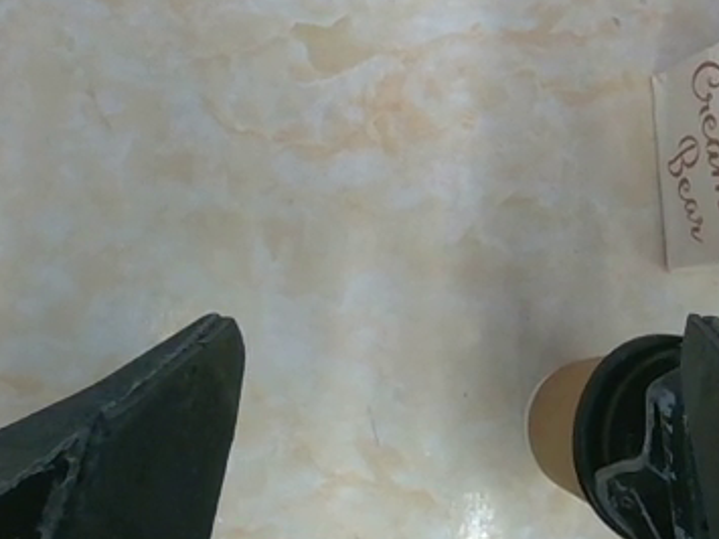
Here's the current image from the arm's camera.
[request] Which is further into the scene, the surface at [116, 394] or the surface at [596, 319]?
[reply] surface at [596, 319]
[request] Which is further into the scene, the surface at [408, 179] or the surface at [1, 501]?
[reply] surface at [408, 179]
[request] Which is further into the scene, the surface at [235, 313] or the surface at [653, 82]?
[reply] surface at [653, 82]
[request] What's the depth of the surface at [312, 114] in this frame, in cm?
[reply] 43.1
